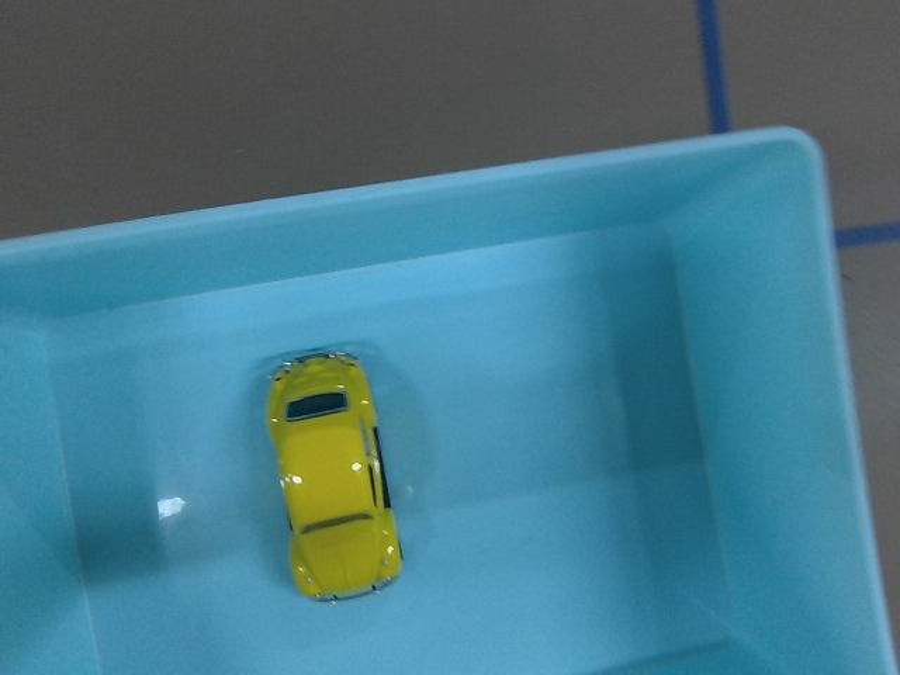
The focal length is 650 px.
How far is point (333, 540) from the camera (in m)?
0.27
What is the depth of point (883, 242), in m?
0.34
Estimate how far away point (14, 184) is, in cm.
30.4
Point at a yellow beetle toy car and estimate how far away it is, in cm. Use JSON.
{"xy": [324, 421], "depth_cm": 26.8}
